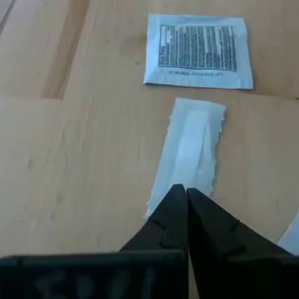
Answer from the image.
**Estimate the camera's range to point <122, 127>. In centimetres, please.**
12.6

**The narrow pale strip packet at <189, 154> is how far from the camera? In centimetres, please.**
11.9

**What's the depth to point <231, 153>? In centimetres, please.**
11.9

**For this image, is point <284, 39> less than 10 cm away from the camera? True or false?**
false

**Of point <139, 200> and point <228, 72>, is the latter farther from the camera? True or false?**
true

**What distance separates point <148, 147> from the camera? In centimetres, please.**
12.1

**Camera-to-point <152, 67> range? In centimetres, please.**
14.1

